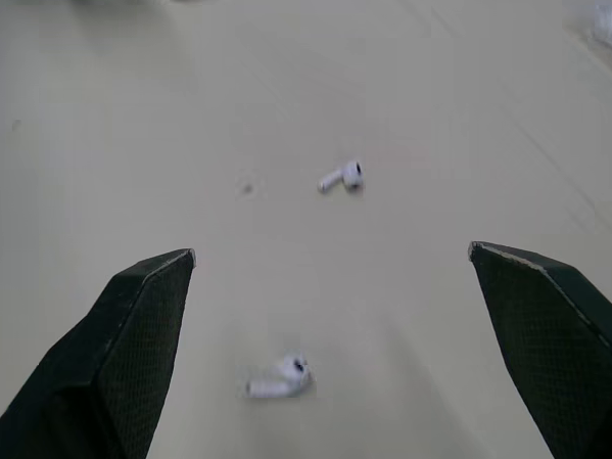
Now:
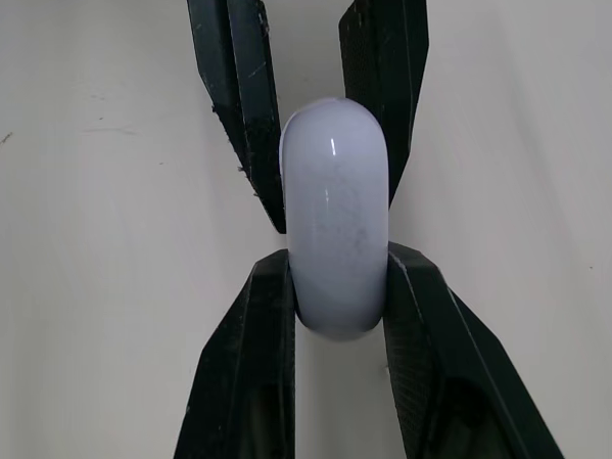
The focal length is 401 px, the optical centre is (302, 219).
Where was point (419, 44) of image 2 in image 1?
moved
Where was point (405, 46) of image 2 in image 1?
moved
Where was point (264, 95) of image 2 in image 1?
moved
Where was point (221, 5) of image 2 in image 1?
moved
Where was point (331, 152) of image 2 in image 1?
out of view
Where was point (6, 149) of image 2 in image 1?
[3, 132]
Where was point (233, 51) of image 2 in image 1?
moved
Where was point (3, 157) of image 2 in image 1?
[2, 137]
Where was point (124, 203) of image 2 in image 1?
[102, 142]
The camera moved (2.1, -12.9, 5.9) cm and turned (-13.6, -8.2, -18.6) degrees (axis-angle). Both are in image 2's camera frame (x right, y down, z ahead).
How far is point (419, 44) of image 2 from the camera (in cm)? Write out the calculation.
Match in image 1: it moved, so can't triangulate
Depth by eye ≈ 8.8 cm
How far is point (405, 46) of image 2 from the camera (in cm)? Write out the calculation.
Match in image 1: it moved, so can't triangulate
Depth by eye ≈ 8.8 cm
